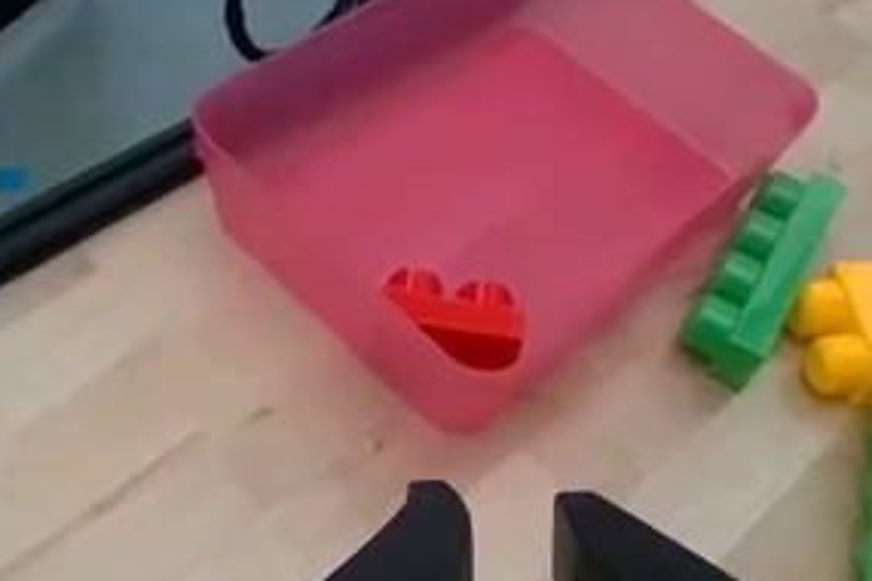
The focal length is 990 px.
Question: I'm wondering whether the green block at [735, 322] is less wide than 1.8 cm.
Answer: no

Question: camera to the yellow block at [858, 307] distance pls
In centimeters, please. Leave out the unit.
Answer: 45.7

